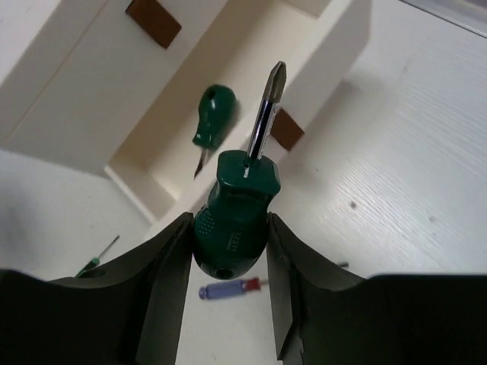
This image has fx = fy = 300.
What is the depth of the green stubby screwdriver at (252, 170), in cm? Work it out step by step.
True span ≈ 2.5 cm
Edge pixels: (217, 162), (278, 177)
Span in the image = √((278 − 217)² + (177 − 162)²) = 63 px
Depth = focal length × true span ÷ span in the image = 300 × 2.5 ÷ 63 = 11.9 cm
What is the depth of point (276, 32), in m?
0.301
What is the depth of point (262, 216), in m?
0.125
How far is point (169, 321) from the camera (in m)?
0.092
